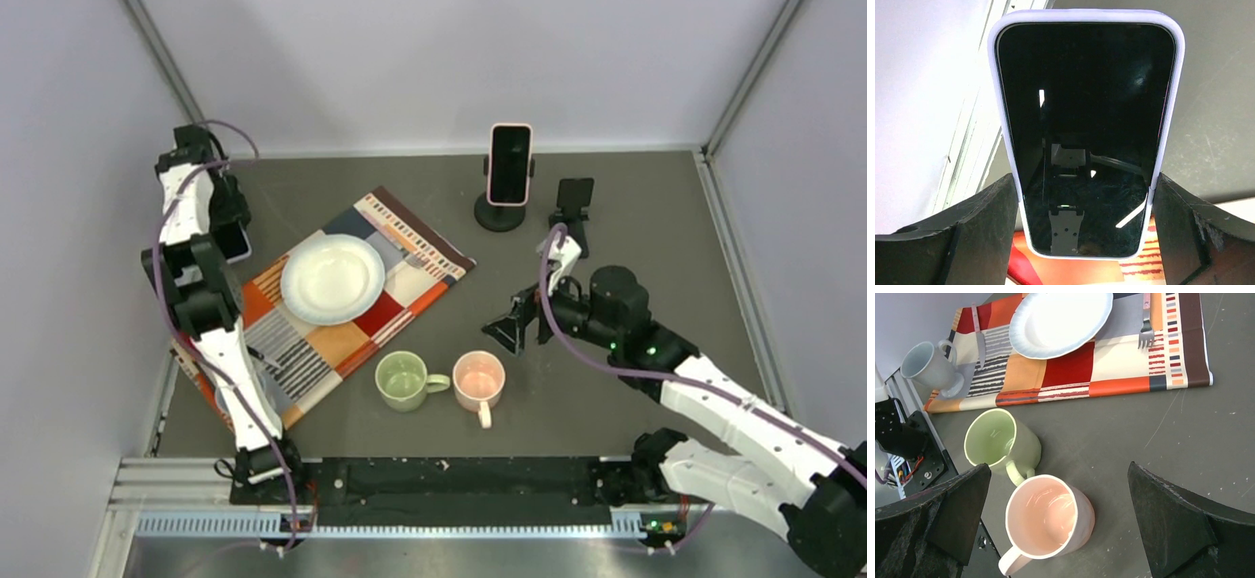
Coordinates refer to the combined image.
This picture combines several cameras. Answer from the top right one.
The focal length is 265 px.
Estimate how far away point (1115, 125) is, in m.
0.121
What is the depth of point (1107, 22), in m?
0.095
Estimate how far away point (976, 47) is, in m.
0.234
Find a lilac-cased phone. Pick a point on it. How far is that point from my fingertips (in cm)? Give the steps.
Where the fingertips would meet: pixel (1085, 180), depth ≈ 14.9 cm
Lilac-cased phone: pixel (1083, 111), depth ≈ 11.7 cm
Ahead = object depth - fingertip depth = 11.7 - 14.9 = -3.2 cm
Right of the fingertips ≈ -0.1 cm
Down from the fingertips ≈ -3.4 cm
Straight-line distance = sqrt(ahead^2 + right^2 + down^2) = sqrt((-3.2)^2 + (-0.1)^2 + (-3.4)^2) = 4.7 cm
